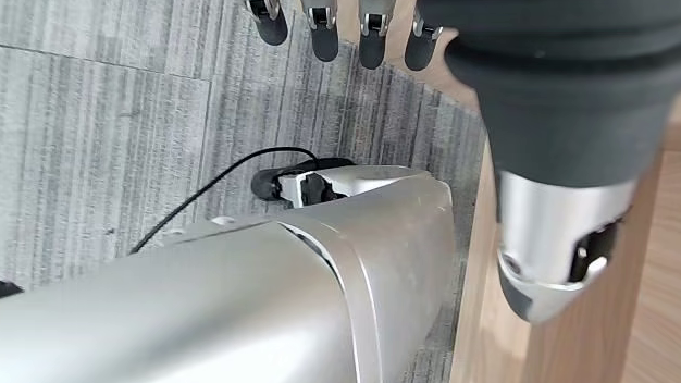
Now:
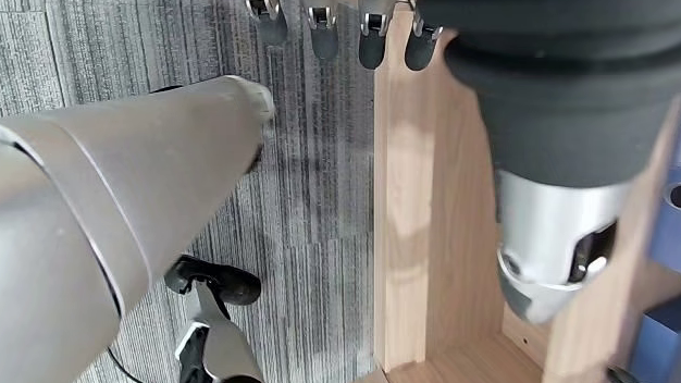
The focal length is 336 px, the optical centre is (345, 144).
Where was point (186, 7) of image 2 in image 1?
[323, 94]
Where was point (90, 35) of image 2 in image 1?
[240, 106]
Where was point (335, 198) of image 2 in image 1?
hidden
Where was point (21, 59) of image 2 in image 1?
[180, 116]
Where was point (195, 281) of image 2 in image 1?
hidden
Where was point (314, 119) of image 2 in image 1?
hidden
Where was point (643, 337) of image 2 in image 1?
out of view
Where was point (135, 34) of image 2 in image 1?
[276, 110]
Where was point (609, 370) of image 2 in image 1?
out of view
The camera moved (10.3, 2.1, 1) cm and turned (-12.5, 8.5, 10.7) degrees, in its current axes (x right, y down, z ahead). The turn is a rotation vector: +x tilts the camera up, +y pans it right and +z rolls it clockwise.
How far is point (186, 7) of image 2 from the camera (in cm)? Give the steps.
In image 1: (323, 94)
Lens distortion: small
With the camera's turn undone = (323, 94) rotated by (12.5, -8.5, -10.7) degrees = (252, 24)
Shift in x = 252 - 186 = 66 px
Pixels from centre = 252 - 345 = -93 px
Depth = (focal length * move right - pixels from centre * move ahead) / shift = (336 * 10.3 - (-93) * 1) / 66 = (3460.8 - (-93)) / 66 = 3553.8 / 66 = 53.8 cm
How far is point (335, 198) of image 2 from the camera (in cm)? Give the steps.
In image 1: hidden, so can't triangulate
Depth: about 71.8 cm
